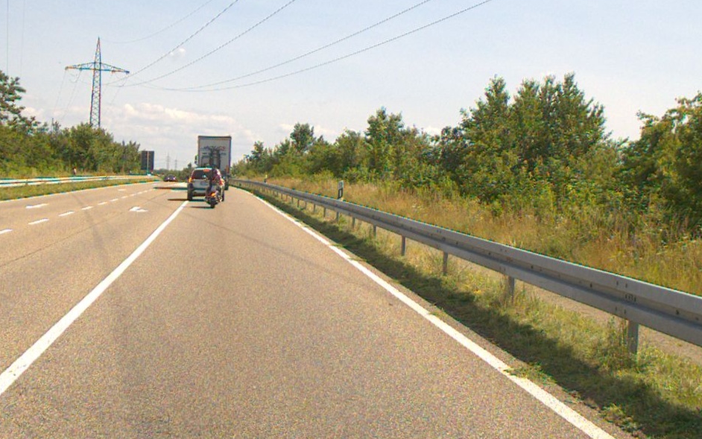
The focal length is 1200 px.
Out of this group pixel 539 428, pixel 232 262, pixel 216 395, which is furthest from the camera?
pixel 232 262

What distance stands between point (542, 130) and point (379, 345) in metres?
60.5

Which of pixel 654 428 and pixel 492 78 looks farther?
pixel 492 78

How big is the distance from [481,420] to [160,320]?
526 centimetres

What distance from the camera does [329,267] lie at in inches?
761

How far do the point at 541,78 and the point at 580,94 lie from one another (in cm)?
284

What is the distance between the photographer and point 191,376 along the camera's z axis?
8743 millimetres

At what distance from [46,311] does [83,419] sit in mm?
5466

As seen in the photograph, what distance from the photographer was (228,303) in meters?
13.7

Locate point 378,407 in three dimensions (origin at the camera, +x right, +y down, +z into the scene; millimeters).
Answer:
(170, 1152, 7847)

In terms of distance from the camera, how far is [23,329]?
11066mm

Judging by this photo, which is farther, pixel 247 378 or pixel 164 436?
pixel 247 378

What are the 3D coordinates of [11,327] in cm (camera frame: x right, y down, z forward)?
(-318, 97, 1117)

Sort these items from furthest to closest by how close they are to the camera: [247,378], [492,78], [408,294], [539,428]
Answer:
[492,78]
[408,294]
[247,378]
[539,428]

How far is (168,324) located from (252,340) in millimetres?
1395

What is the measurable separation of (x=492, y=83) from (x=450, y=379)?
63593 mm

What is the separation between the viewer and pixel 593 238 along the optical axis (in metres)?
22.3

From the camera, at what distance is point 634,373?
8.83 m

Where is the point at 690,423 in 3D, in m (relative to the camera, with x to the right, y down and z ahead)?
(2.01, 1.15, 7.35)

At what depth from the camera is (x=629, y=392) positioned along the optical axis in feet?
27.5

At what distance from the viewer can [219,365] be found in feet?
30.8

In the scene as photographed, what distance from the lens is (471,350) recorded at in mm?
10525

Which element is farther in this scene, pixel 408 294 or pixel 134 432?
pixel 408 294
